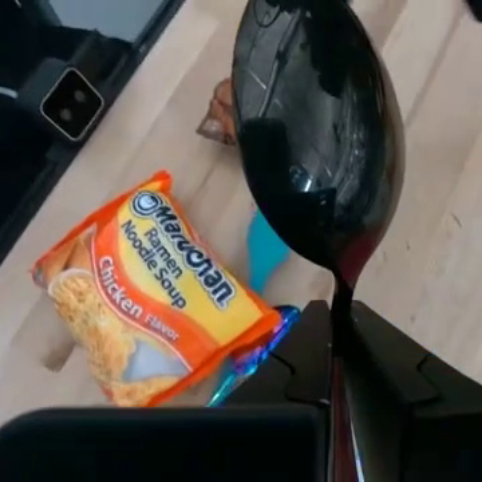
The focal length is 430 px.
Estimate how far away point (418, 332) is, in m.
0.270
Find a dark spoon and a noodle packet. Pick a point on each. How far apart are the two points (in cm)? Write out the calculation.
Dark spoon: at (313, 99), depth ~ 8.2 cm
Noodle packet: at (162, 316), depth ~ 26.1 cm
Difference across the image ~ 10.9 cm
Depth difference = 26.1 - 8.2 = 17.9 cm
Total distance = sqrt(difference across the image**2 + depth difference**2) = sqrt(10.9**2 + 17.9**2) = 21.0 cm
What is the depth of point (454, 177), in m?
0.300
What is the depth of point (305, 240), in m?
0.088
